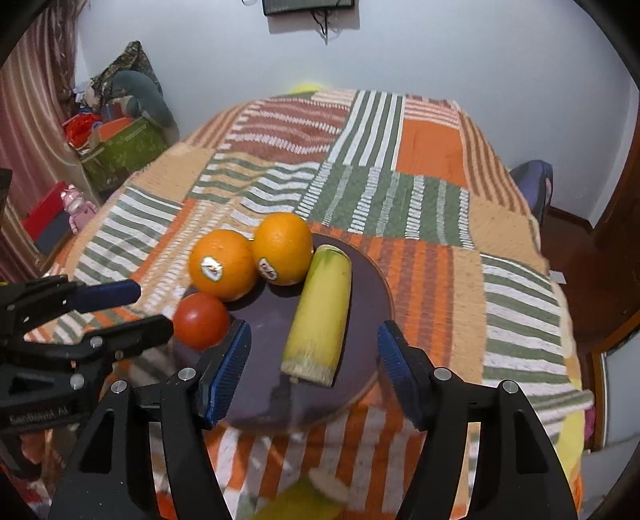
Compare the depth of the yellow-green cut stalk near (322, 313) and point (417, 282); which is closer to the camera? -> The yellow-green cut stalk near (322, 313)
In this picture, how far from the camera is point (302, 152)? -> ~37.5 cm
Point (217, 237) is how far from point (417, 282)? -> ~18.5 cm
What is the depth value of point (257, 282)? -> ~23.7 cm
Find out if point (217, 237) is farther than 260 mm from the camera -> No
